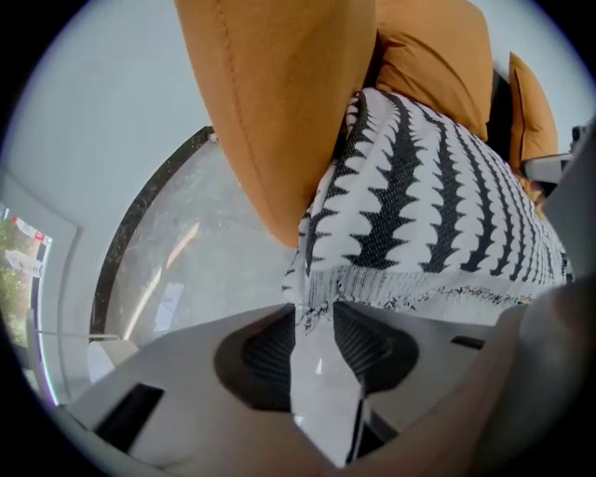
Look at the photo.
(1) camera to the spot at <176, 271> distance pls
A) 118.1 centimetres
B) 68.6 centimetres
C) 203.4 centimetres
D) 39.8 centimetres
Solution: D
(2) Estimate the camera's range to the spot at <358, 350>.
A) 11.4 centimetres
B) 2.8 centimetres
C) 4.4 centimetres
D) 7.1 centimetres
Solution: D
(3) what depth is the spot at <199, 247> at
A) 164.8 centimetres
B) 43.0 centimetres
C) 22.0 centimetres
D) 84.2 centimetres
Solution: B
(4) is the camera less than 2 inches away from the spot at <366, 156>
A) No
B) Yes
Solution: A
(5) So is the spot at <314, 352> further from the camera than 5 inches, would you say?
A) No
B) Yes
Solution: B
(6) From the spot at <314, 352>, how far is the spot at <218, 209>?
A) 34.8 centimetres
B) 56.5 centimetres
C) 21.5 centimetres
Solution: B
